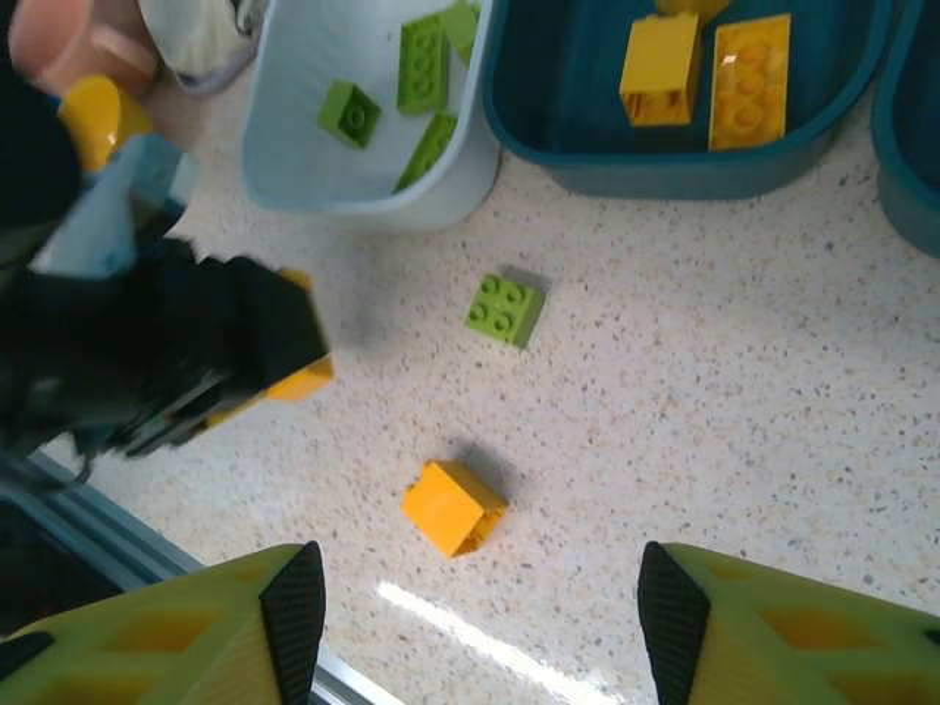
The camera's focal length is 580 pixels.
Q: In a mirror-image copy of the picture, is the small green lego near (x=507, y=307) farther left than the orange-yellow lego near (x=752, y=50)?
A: No
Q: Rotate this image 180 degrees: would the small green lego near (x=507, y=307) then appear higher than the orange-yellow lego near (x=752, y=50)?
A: Yes
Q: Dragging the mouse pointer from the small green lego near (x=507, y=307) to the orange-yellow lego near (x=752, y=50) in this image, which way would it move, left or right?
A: Right
